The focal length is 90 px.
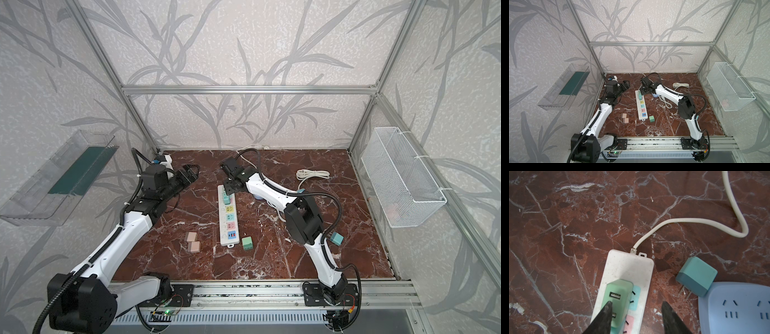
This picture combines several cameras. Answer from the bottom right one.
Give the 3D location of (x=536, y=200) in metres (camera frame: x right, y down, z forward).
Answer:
(-0.245, -0.123, 0.227)

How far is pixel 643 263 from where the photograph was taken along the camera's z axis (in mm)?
148

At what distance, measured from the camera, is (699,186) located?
18.3 centimetres

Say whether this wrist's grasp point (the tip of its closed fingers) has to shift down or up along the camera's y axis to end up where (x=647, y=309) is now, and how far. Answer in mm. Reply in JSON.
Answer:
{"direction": "down", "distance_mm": 44}

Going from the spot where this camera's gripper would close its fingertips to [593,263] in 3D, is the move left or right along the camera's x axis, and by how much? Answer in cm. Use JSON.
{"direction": "left", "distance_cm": 8.7}

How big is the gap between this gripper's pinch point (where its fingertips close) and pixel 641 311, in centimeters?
5.6

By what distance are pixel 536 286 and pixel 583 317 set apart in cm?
12.5

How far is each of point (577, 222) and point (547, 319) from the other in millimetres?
196

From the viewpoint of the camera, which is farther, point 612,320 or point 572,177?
point 572,177

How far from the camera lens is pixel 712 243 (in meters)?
0.167

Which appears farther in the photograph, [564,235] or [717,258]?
[564,235]

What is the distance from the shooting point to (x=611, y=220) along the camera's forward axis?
0.644 ft

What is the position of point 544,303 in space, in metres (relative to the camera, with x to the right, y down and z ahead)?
(-0.189, 0.097, 0.190)

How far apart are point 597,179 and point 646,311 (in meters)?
0.284

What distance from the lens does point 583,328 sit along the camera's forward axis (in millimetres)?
174

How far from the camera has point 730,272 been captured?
158mm

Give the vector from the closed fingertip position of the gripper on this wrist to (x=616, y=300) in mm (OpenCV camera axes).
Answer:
(-20, -3, 4)

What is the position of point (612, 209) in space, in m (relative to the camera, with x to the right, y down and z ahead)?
(-0.051, -0.088, 0.199)

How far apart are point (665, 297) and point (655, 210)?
15.8cm

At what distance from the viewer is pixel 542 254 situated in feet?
0.674

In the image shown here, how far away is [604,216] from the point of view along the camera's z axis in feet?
0.654

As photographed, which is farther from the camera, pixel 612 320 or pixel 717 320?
pixel 717 320

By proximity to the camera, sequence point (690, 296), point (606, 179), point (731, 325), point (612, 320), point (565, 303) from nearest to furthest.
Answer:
1. point (612, 320)
2. point (731, 325)
3. point (690, 296)
4. point (565, 303)
5. point (606, 179)

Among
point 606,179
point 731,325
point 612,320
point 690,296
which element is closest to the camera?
point 612,320

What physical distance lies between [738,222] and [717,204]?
0.156 feet

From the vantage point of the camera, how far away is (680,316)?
0.158m

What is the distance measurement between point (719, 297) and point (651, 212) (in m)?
0.171
